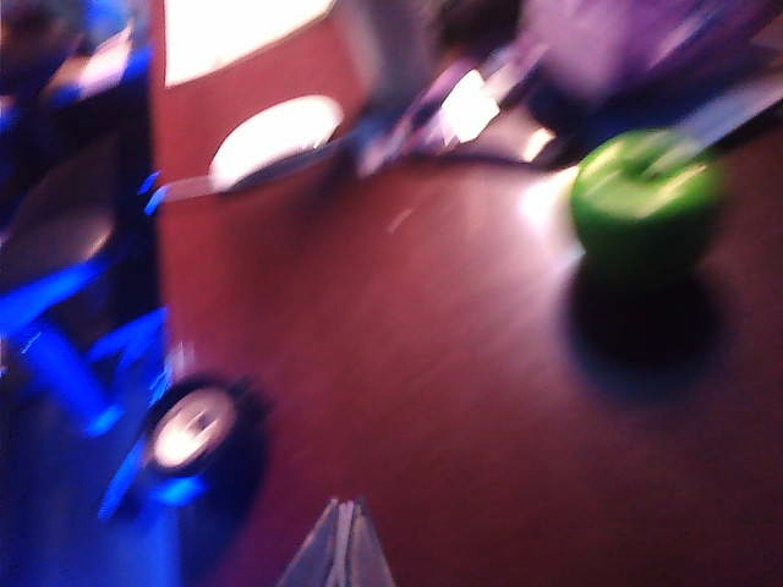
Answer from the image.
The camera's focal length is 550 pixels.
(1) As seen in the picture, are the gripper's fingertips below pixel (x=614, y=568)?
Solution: No.
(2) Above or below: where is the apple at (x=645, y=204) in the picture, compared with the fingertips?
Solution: Above.
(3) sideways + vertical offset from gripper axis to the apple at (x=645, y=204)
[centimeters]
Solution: Right 12.1 centimeters / down 2.1 centimeters.
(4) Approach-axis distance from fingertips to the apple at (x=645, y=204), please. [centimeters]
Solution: 18.6 centimeters.
